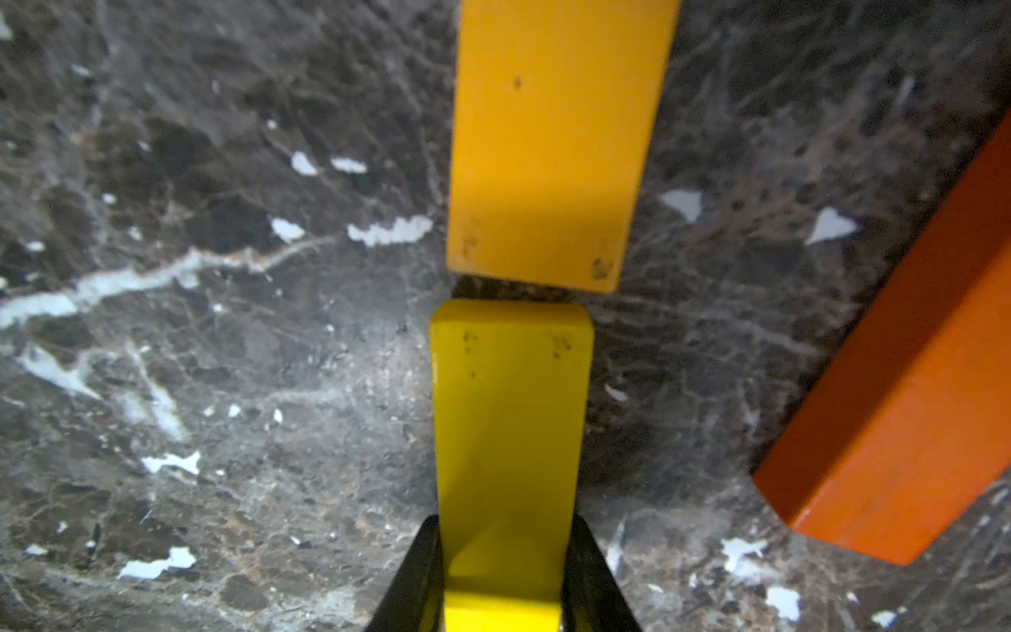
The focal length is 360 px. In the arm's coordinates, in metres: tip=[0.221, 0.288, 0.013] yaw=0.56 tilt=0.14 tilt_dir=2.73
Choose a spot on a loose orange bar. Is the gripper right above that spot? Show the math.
Loose orange bar: at (896, 383)
Where the gripper would land: (503, 526)
Gap right in the image ≈ 0.071 m
Gap up in the image ≈ 0.050 m
Image right, in the arm's axes = (cos(yaw), sin(yaw)) = (cos(0.56), sin(0.56)) = (0.847, 0.531)
Image up, in the arm's axes = (-sin(yaw), cos(yaw)) = (-0.531, 0.847)
Move = gap right × image right + gap up × image up = 0.071 × (0.847, 0.531) + 0.050 × (-0.531, 0.847) = (0.034, 0.080) m
Goal = tip + move = (0.221, 0.288) + (0.034, 0.080) = (0.255, 0.368) m
Length of the move = √(0.034² + 0.080²) = 0.087 m
Lined up (within 0.02 m)? 0.087 ≥ 0.02, so no
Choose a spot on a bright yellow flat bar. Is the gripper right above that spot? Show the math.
Bright yellow flat bar: at (508, 427)
Where the gripper would land: (503, 526)
Gap right in the image ≈ 0.002 m
Gap up in the image ≈ 0.039 m
Image right, in the arm's axes = (cos(yaw), sin(yaw)) = (cos(0.56), sin(0.56)) = (0.847, 0.531)
Image up, in the arm's axes = (-sin(yaw), cos(yaw)) = (-0.531, 0.847)
Move = gap right × image right + gap up × image up = 0.002 × (0.847, 0.531) + 0.039 × (-0.531, 0.847) = (-0.019, 0.034) m
Goal = tip + move = (0.221, 0.288) + (-0.019, 0.034) = (0.202, 0.322) m
Length of the move = √((-0.019)² + 0.034²) = 0.039 m
Lined up (within 0.02 m)? 0.039 ≥ 0.02, so no
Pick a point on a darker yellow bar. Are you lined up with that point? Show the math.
Darker yellow bar: at (552, 137)
Where the gripper would land: (503, 526)
Gap right in the image ≈ 0.008 m
Gap up in the image ≈ 0.087 m
Image right, in the arm's axes = (cos(yaw), sin(yaw)) = (cos(0.56), sin(0.56)) = (0.847, 0.531)
Image up, in the arm's axes = (-sin(yaw), cos(yaw)) = (-0.531, 0.847)
Move = gap right × image right + gap up × image up = 0.008 × (0.847, 0.531) + 0.087 × (-0.531, 0.847) = (-0.039, 0.078) m
Goal = tip + move = (0.221, 0.288) + (-0.039, 0.078) = (0.182, 0.366) m
Length of the move = √((-0.039)² + 0.078²) = 0.087 m
Lined up (within 0.02 m)? 0.087 ≥ 0.02, so no
